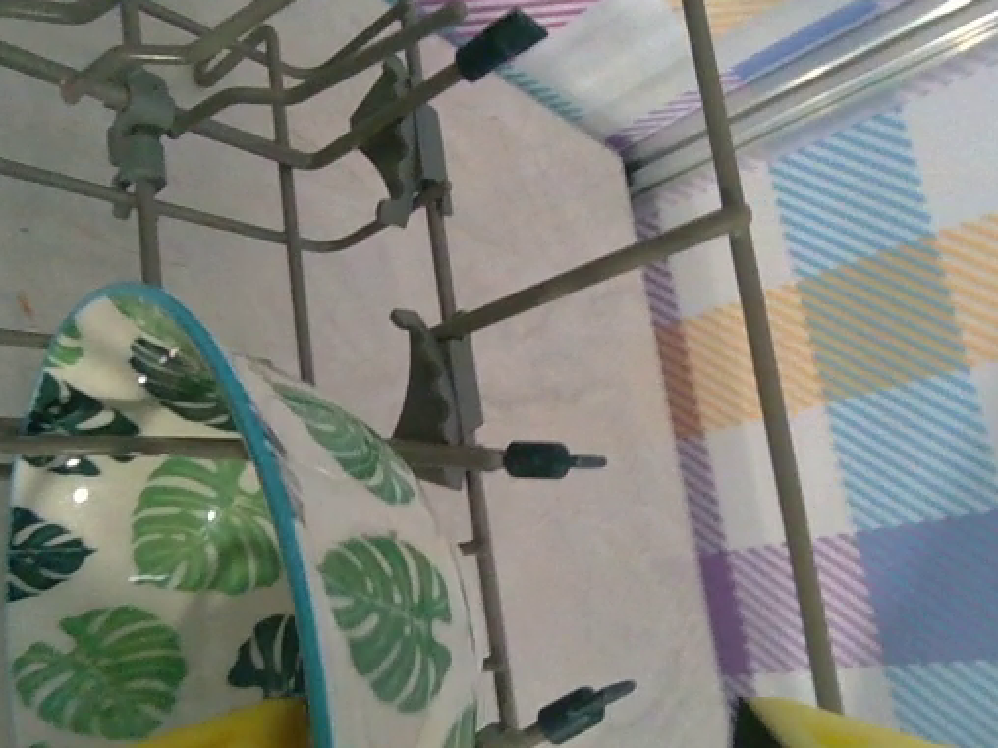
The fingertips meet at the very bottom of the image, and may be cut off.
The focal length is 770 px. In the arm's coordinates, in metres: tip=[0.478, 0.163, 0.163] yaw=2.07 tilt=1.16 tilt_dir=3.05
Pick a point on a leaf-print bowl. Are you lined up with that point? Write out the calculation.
Leaf-print bowl: pixel (185, 587)
Spot straight below the gripper: (444, 742)
Error right in the picture ≈ 0.009 m (measured in the arm's xy plane; from this camera angle, the point appears left of the landing spot)
Error up in the picture ≈ 0.035 m
Picture right, in the arm's axes = (cos(yaw), sin(yaw)) = (cos(2.07), sin(2.07)) = (-0.479, 0.878)
Picture up, in the arm's axes = (-sin(yaw), cos(yaw)) = (-0.878, -0.479)
Move = error right × picture right + error up × picture up = 0.009 × (-0.479, 0.878) + 0.035 × (-0.878, -0.479) = (-0.035, -0.009) m
New position = tip + move = (0.478, 0.163) + (-0.035, -0.009) = (0.443, 0.154) m
Length of the move = √((-0.035)² + (-0.009)²) = 0.036 m
Lined up (within 0.02 m)? 0.036 ≥ 0.02, so no
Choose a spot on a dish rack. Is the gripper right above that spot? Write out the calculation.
Dish rack: pixel (393, 126)
Spot straight below the gripper: (444, 742)
Error right in the picture ≈ 0.019 m (measured in the arm's xy plane; from this camera angle, the point appears left of the landing spot)
Error up in the picture ≈ 0.150 m
Picture right, in the arm's axes = (cos(yaw), sin(yaw)) = (cos(2.07), sin(2.07)) = (-0.479, 0.878)
Picture up, in the arm's axes = (-sin(yaw), cos(yaw)) = (-0.878, -0.479)
Move = error right × picture right + error up × picture up = 0.019 × (-0.479, 0.878) + 0.150 × (-0.878, -0.479) = (-0.141, -0.055) m
New position = tip + move = (0.478, 0.163) + (-0.141, -0.055) = (0.337, 0.108) m
Length of the move = √((-0.141)² + (-0.055)²) = 0.151 m
Lined up (within 0.02 m)? 0.151 ≥ 0.02, so no
